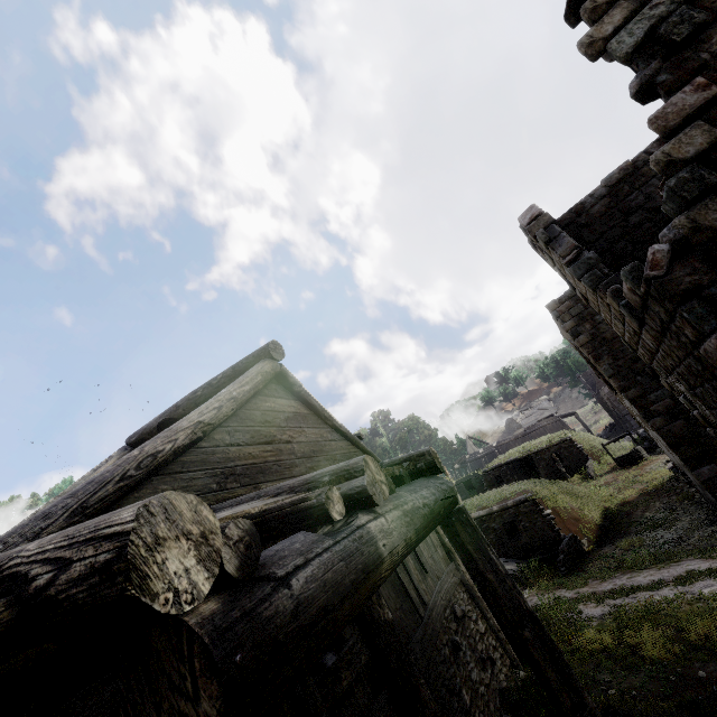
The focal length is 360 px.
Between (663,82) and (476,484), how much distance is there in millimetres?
37318

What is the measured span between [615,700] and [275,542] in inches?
291

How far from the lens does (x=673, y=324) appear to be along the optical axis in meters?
4.69

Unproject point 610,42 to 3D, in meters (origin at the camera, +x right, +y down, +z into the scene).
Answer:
(3.30, -4.15, 4.70)

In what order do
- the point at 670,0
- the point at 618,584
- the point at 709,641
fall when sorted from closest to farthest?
1. the point at 670,0
2. the point at 709,641
3. the point at 618,584

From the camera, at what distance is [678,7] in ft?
14.2

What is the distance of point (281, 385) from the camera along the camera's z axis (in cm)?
720

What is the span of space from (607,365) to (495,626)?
11253 millimetres

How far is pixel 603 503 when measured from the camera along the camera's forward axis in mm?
20688

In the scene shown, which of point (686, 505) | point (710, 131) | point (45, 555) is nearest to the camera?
point (45, 555)

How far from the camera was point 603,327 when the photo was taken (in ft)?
50.2

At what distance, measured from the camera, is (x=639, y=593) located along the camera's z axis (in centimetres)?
1036

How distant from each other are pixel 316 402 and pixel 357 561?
5694 millimetres

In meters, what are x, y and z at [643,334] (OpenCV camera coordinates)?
(5.29, -0.45, 6.66)

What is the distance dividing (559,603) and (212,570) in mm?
14322

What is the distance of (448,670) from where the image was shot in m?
6.34

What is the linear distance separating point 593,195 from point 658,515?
16452mm

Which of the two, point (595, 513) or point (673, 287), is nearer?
point (673, 287)

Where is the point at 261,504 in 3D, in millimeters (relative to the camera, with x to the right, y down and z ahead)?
(-771, 1163, 2852)

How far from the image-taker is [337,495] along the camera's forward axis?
2787mm

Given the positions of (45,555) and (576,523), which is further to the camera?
(576,523)

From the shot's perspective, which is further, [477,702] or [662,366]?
[662,366]

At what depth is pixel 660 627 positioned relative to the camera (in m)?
8.28
